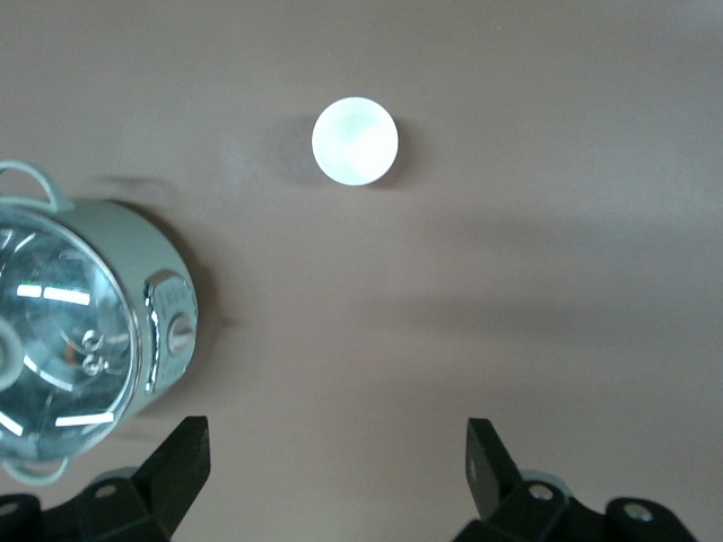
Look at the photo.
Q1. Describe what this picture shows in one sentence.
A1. A pale green pot with a glass lid and a control knob sits at the left of a plain grey-beige surface, with a bright white round object near the top and two black gripper fingers at the bottom edge.

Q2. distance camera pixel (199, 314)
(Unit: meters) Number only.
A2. 0.516

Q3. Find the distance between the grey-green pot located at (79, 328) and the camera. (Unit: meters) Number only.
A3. 0.466

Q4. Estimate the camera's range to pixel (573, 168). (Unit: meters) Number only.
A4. 0.465

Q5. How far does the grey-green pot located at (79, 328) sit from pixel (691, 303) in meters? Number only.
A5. 0.670

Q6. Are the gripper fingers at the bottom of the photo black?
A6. Yes, the gripper fingers are black.

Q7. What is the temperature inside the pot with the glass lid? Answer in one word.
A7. Unknown

